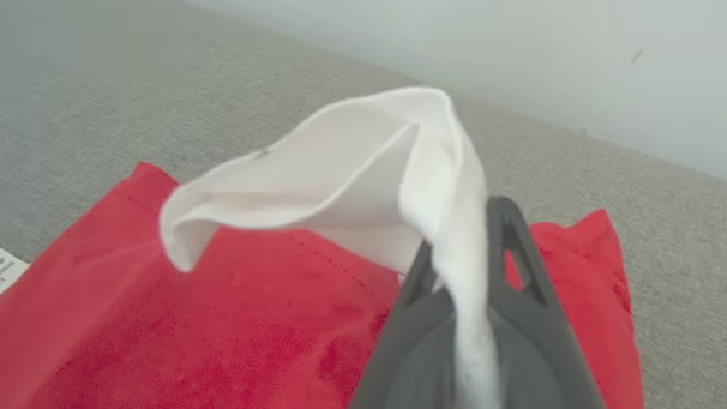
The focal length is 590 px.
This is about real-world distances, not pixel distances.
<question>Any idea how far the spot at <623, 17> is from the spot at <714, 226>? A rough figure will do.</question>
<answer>0.21m</answer>
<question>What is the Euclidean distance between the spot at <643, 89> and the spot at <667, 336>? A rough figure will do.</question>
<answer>0.28m</answer>
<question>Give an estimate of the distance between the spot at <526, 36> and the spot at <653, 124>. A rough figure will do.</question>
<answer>0.13m</answer>
